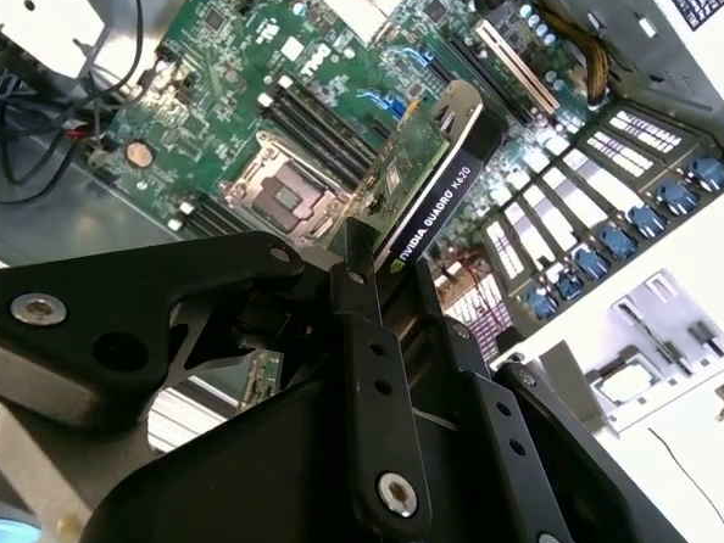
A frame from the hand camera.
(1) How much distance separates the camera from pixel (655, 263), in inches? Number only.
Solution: 10.7
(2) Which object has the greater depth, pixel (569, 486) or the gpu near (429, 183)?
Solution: gpu near (429, 183)
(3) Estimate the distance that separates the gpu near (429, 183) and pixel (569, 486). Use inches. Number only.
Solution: 3.1
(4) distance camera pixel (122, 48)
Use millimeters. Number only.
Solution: 361
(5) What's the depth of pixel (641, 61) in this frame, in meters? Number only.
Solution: 0.284
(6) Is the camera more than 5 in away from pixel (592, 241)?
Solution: Yep.
